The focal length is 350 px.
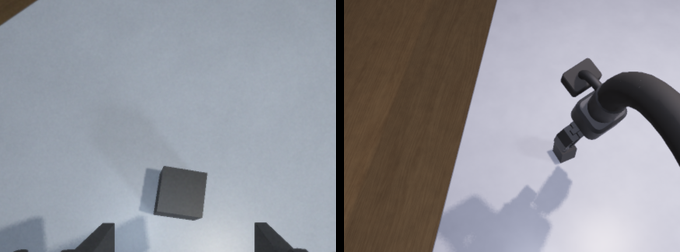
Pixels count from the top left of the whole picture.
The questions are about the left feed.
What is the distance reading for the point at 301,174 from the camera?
30.8cm

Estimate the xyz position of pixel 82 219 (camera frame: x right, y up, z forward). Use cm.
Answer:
(-6.7, -7.3, 27.6)

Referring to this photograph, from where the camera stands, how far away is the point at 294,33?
1.169 ft

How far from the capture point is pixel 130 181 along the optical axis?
28.9 cm

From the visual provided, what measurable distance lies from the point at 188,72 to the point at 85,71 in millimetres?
93

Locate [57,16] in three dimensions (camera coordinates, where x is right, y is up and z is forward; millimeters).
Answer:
(-100, 100, 330)

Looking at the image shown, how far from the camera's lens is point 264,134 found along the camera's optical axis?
0.316m

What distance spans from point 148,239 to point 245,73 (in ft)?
0.583

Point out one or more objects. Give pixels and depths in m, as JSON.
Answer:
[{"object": "cube", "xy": [180, 194], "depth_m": 0.256}]

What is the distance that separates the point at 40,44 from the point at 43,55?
1.2cm

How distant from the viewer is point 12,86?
0.996ft

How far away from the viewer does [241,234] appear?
0.935 feet

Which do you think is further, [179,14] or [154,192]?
[179,14]

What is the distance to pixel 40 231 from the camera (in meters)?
0.269

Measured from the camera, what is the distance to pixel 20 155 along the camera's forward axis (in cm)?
28.6

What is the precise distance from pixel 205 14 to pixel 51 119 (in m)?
0.178
